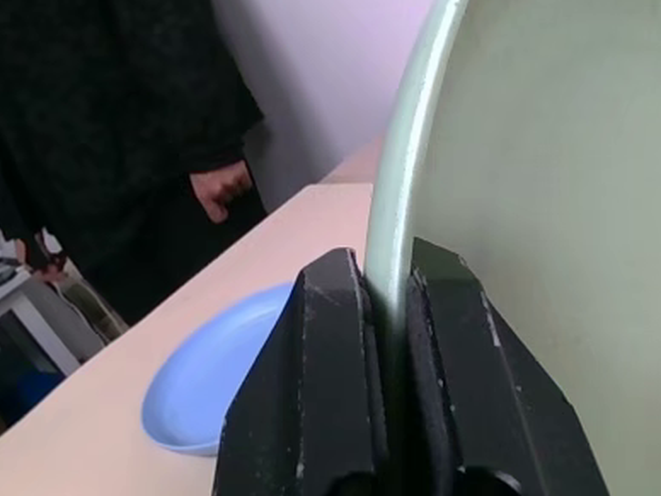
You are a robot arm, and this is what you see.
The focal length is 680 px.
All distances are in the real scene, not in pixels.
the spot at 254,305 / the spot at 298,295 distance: 53 cm.
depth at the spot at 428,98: 8 cm.
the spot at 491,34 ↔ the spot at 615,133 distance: 4 cm.
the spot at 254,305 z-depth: 60 cm.
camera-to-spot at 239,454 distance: 6 cm.
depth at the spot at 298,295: 8 cm.
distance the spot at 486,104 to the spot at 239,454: 8 cm.
